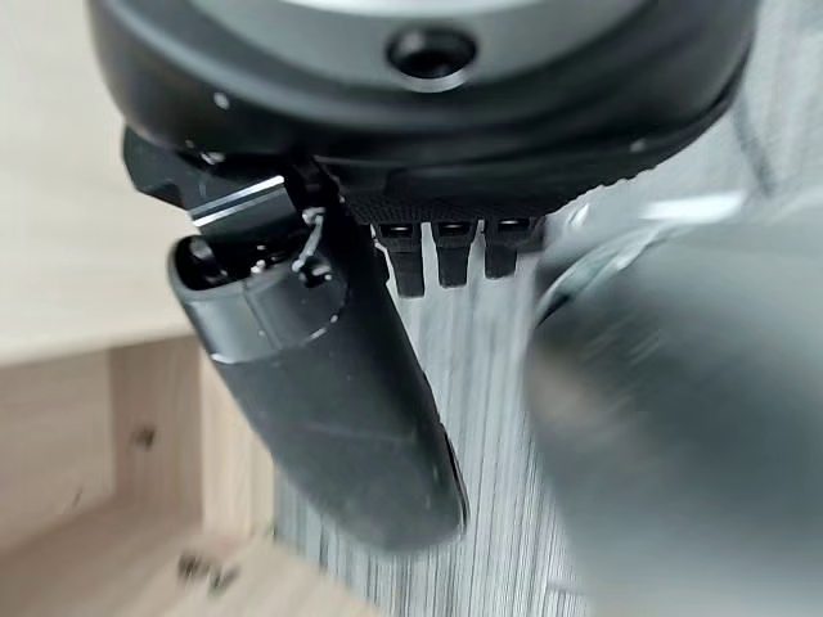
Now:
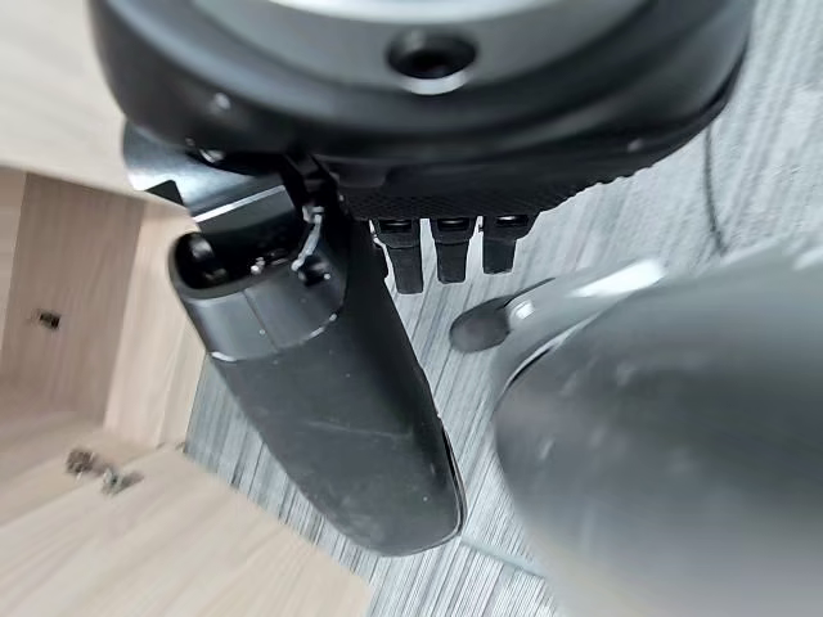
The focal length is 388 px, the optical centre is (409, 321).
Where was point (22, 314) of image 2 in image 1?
[124, 439]
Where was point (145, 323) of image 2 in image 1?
[219, 430]
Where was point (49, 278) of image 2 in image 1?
[139, 406]
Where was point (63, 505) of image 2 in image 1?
[179, 610]
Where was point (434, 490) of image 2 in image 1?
on the gripper
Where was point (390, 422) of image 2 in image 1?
on the gripper
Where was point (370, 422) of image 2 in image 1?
on the gripper
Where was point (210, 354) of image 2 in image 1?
on the gripper
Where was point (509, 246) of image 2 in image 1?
on the gripper
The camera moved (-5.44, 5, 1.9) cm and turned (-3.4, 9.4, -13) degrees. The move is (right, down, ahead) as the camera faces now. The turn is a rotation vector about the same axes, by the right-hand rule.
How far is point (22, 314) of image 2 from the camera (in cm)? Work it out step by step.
In image 1: (124, 439)
Lens distortion: small
With the camera's turn undone = (124, 439) rotated by (3.4, -9.4, 13) degrees = (-4, 347)
Parallax in y = 347 - 314 = 33 px
Pixels from centre = 347 - 321 = 26 px
Depth = (focal length × move down - pixels from centre × move ahead) / parallax = (388 × 5 - 26 × 1.9) / 33 = (1940 - 49.4) / 33 = 1890.6 / 33 = 57.3 cm
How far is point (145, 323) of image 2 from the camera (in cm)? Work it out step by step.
In image 1: (219, 430)
Lens distortion: small
With the camera's turn undone = (219, 430) rotated by (3.4, -9.4, 13) degrees = (116, 359)
Parallax in y = 359 - 323 = 36 px
Pixels from centre = 359 - 321 = 38 px
Depth = (focal length × move down - pixels from centre × move ahead) / parallax = (388 × 5 - 38 × 1.9) / 36 = (1940 - 72.2) / 36 = 1867.8 / 36 = 51.9 cm
